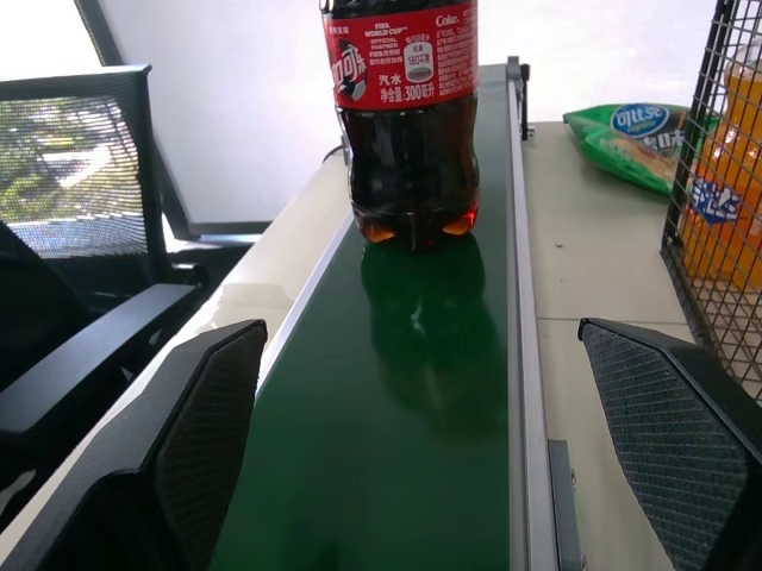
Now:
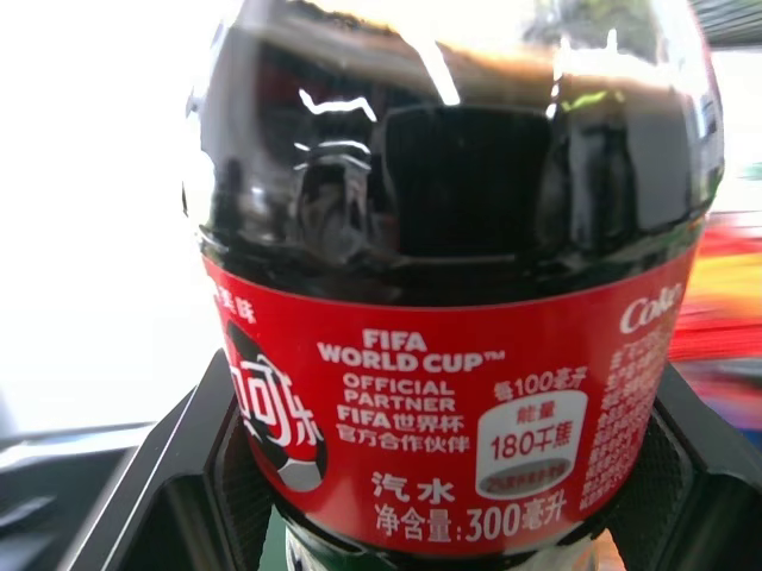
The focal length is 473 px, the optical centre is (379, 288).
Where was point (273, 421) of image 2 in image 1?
moved
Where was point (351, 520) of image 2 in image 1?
moved
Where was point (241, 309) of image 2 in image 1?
moved
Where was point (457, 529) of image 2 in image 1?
moved
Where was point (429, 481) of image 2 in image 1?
moved
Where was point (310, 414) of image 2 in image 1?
moved
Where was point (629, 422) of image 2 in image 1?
on the gripper
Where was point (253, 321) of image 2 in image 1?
moved
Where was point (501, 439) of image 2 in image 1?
moved
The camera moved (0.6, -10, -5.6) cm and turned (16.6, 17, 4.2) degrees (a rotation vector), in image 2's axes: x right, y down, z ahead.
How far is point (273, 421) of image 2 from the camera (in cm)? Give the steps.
Same point in image 1: it moved, so can't triangulate
Estimated depth ~ 5.7 cm
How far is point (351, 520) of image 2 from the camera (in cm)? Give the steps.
Same point in image 1: it moved, so can't triangulate
Estimated depth ~ 5.8 cm
